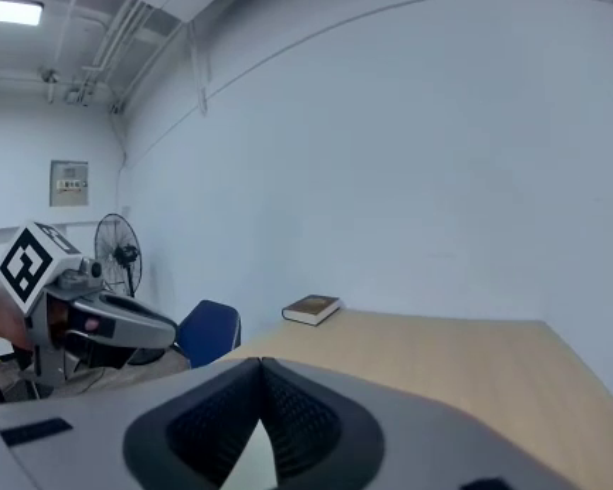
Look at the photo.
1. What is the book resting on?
The book is resting on the wooden table.
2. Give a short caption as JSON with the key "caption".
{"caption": "A robot gripper's view of a room with white walls"}
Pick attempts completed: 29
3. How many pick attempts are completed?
29 pick attempts are completed.
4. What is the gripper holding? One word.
Nothing
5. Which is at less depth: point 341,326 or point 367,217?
It looks like point 341,326 is nearer.
